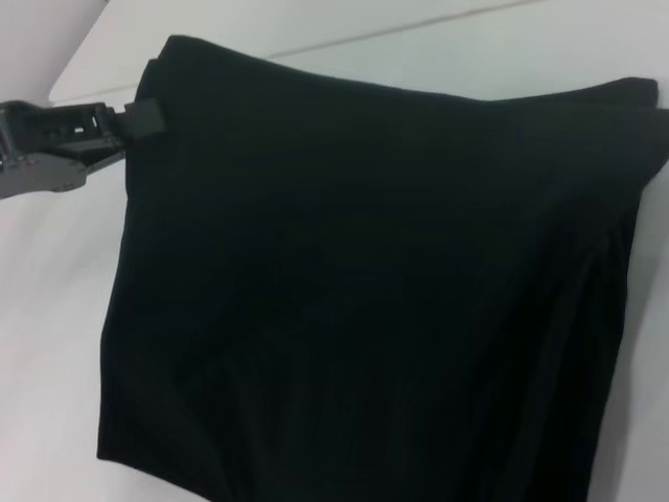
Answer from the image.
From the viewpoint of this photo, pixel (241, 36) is 21.4 in away.
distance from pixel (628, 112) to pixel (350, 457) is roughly 7.4 in
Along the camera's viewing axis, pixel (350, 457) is 10.4 in out.
